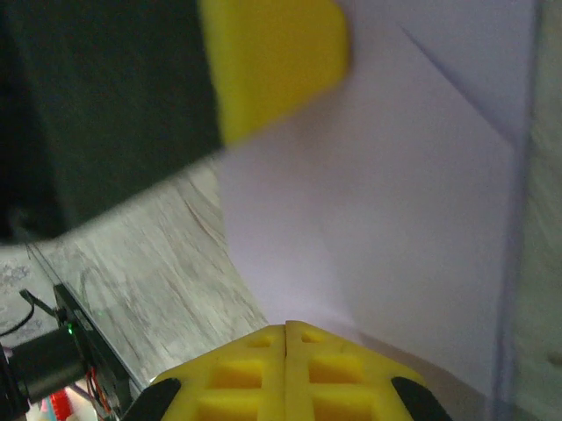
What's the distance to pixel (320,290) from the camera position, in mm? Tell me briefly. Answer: The camera sees pixel (320,290) at a depth of 108 mm.
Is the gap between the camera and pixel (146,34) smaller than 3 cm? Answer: No
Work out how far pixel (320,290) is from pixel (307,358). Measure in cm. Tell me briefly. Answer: Going straight from pixel (320,290) to pixel (307,358) covers 3.8 cm.
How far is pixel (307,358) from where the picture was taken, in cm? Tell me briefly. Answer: In this image, the depth of pixel (307,358) is roughly 7.1 cm.
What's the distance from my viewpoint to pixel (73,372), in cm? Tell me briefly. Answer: The camera is separated from pixel (73,372) by 35.1 cm.
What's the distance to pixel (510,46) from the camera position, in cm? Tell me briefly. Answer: In camera coordinates, pixel (510,46) has a depth of 6.0 cm.
